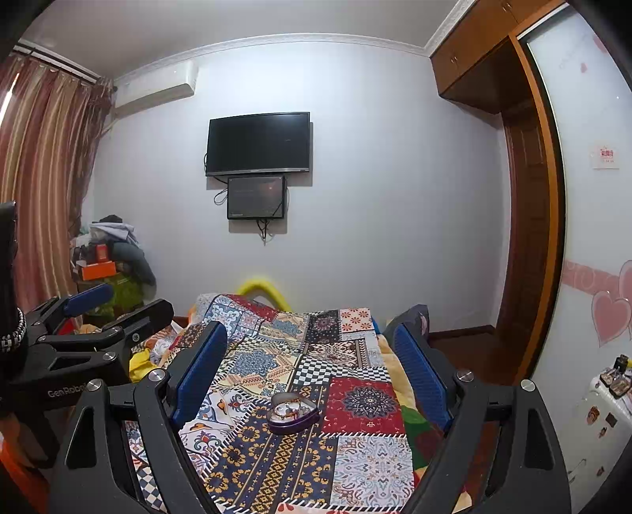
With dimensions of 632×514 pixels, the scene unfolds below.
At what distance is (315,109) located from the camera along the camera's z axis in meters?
1.503

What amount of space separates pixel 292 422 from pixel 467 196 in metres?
1.949

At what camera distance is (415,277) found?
1.703 meters

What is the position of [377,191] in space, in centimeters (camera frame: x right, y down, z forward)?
(47.6, -48.1, 160.0)

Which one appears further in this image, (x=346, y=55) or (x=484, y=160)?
(x=484, y=160)

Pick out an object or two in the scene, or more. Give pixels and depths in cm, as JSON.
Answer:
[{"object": "quilt", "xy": [356, 455], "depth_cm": 29.4}, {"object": "heart-shaped box", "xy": [293, 413], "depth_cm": 40.0}]

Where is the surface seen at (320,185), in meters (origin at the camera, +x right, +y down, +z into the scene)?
(0.081, -0.513, 1.600)

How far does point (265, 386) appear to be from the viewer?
1.698 feet

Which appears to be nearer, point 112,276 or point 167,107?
point 112,276

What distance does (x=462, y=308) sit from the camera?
175.3cm

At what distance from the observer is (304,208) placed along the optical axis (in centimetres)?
162.7

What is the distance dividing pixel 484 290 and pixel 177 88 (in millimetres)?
3067

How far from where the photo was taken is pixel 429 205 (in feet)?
5.274

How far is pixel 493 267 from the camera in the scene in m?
1.686

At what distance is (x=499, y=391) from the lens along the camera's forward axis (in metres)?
0.061

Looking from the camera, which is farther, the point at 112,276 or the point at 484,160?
the point at 484,160

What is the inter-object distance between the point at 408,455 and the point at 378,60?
2.270 meters

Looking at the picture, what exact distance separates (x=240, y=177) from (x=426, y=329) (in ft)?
5.280
